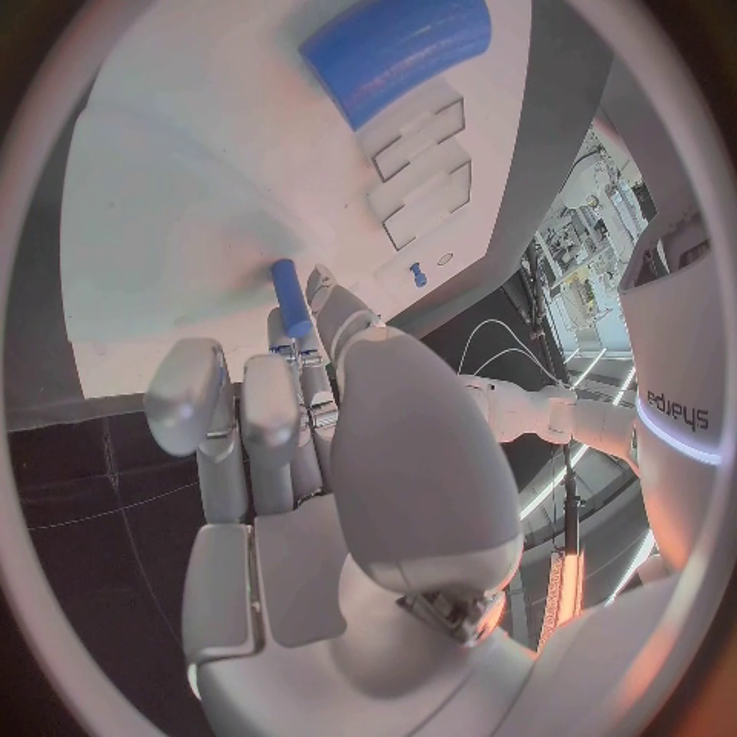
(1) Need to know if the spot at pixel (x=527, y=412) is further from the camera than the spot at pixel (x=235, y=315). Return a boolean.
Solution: true
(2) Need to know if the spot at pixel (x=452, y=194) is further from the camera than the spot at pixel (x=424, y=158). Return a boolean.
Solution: true
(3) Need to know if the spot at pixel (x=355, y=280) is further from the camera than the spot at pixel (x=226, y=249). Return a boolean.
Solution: true
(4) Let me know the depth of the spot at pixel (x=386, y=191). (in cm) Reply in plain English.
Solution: It's roughly 10.7 centimetres from the lens.
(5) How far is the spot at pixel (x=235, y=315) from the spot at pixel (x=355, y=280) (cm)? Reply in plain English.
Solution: Somewhere around 11.3 centimetres.
